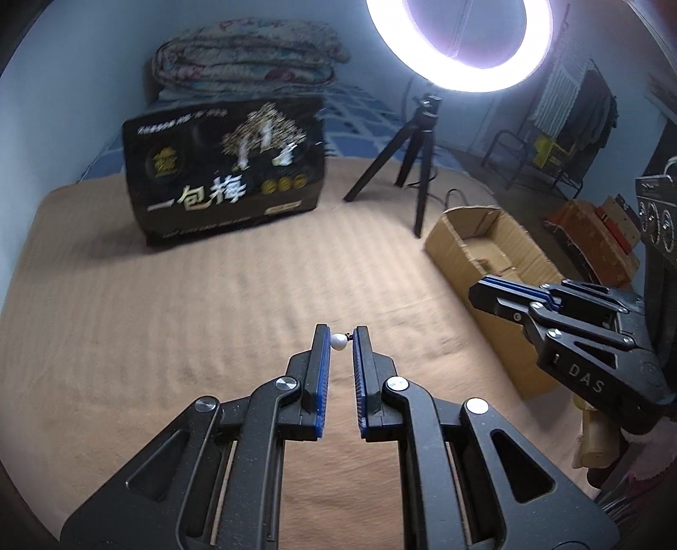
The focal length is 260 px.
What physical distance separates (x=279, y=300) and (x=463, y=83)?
0.345 metres

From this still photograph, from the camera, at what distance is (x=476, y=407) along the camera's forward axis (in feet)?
0.210

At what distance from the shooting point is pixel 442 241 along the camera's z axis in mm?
308

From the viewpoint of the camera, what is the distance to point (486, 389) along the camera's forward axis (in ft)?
0.744

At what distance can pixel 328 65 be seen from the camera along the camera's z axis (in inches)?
30.88

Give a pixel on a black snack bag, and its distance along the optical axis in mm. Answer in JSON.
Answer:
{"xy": [224, 186], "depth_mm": 256}

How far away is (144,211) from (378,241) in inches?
11.35

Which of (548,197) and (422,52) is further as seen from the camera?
(548,197)

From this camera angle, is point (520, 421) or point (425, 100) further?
point (425, 100)

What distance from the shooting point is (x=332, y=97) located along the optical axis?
890mm

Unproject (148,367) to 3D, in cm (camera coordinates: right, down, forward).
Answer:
(-16.8, 8.9, 17.3)

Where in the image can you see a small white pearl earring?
[338,340]

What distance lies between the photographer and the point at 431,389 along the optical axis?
220 mm

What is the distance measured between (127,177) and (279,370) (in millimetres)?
243

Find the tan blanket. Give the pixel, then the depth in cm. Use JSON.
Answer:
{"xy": [169, 316], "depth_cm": 21.0}

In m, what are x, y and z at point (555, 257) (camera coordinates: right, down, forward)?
(1.261, -0.052, 1.127)

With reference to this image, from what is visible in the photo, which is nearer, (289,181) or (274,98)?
(274,98)

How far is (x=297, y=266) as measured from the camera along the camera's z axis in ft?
0.940

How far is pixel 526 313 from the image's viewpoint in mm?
114

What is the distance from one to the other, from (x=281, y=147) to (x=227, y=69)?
773 mm

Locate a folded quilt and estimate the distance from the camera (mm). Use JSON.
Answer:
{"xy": [249, 54], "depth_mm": 664}

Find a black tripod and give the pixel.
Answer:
[418, 139]
